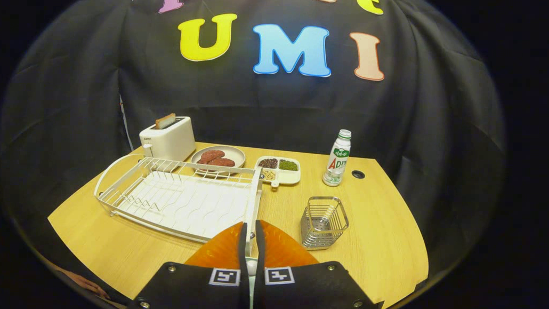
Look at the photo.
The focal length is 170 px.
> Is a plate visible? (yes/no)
yes
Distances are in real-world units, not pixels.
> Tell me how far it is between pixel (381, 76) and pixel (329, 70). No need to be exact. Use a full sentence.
The distance of pixel (381, 76) from pixel (329, 70) is about 28 centimetres.
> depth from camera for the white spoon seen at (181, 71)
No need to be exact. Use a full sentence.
There isn't a white spoon in this view.
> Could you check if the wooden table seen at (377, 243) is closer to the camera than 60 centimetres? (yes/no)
yes
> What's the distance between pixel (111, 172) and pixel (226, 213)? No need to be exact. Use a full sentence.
The distance separating pixel (111, 172) and pixel (226, 213) is roughly 54 centimetres.
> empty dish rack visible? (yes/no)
yes
